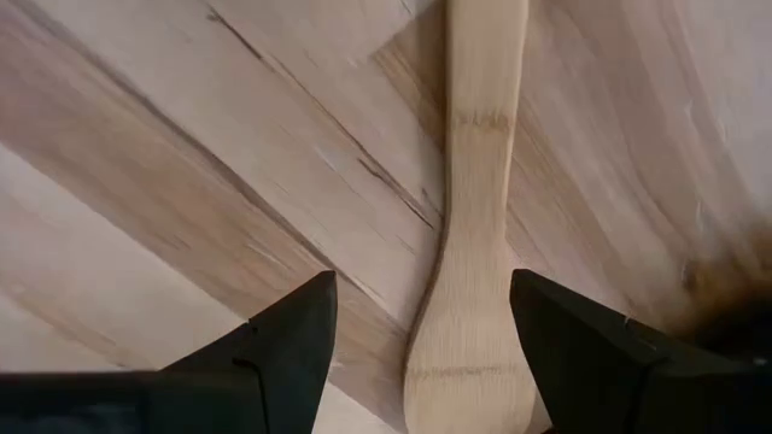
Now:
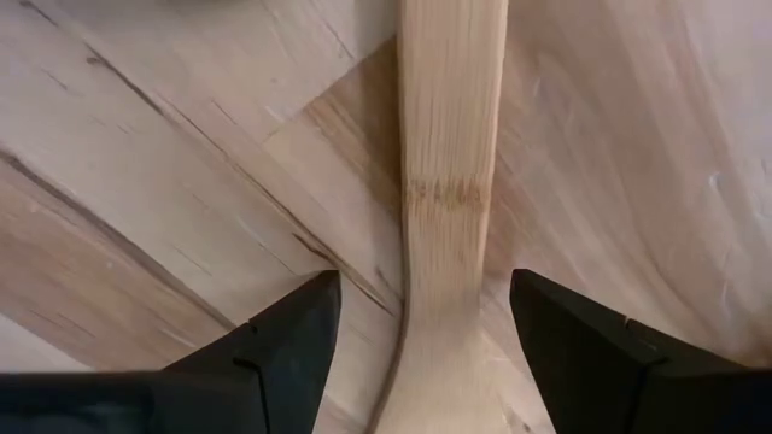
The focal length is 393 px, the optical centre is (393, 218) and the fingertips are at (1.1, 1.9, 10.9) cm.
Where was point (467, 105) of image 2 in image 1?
[498, 50]
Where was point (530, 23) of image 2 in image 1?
out of view
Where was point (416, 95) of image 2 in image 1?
[461, 43]
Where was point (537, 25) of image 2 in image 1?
out of view
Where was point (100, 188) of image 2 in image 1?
[209, 123]
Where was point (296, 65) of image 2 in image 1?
[367, 19]
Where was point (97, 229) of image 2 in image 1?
[203, 158]
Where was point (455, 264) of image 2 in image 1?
[486, 183]
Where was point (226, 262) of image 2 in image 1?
[303, 184]
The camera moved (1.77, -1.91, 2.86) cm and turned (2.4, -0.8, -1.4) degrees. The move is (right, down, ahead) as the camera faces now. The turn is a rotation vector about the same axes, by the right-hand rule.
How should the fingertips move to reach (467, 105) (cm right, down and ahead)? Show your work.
Same point in image 1: (498, 50)
Lens distortion: small
Corrected for the turn = (498, 50) rotated by (-2.4, 0.8, 1.4) degrees = (506, 71)
Shift in x = 506 - 467 = 39 px
Pixels from centre = 506 - 393 = 113 px
Depth = (focal length * move right - pixels from centre * move ahead) / shift = (393 * 1.77 - 113 * 2.86) / 39 = (695.61 - 323.18) / 39 = 372.43 / 39 = 9.5 cm
Right of the camera = (x - centre x) * depth / focal length = (467 - 393) * 9.5 / 393 = 1.8 cm
Down from the camera = (y - centre y) * depth / focal length = (105 - 218) * 9.5 / 393 = -2.7 cm
From the fingertips = (right, down, depth) - fingertips = (1.8, -2.7, 9.5) - (1.1, 1.9, 10.9) = (0.7, -4.6, -1.4) cm
Would closing now pinch that exact spot? no
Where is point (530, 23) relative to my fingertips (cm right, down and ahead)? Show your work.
Same point in image 1: out of view, so can't triangulate
Depth: about 9.1 cm
Right of the camera = (x - centre x) * depth / focal length = (530 - 393) * 9.1 / 393 = 3.2 cm
Down from the camera = (y - centre y) * depth / focal length = (23 - 218) * 9.1 / 393 = -4.5 cm
From the fingertips = (right, down, depth) - fingertips = (3.2, -4.5, 9.1) - (1.1, 1.9, 10.9) = (2.1, -6.4, -1.8) cm
Would closing now pinch that exact spot? no
